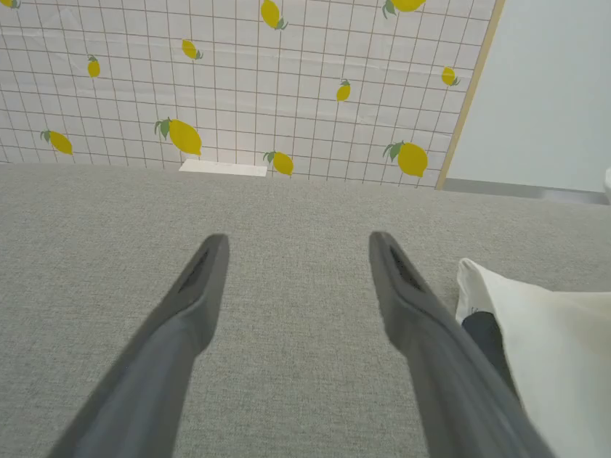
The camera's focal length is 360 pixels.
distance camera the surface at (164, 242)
29.3 centimeters.
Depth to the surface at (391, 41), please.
74.7 centimeters.
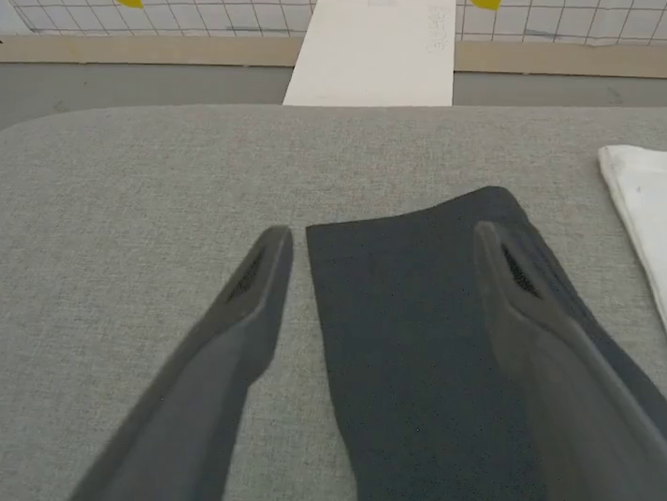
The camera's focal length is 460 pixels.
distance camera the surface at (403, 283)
20.2 centimeters.
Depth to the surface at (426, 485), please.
16.2 centimeters.
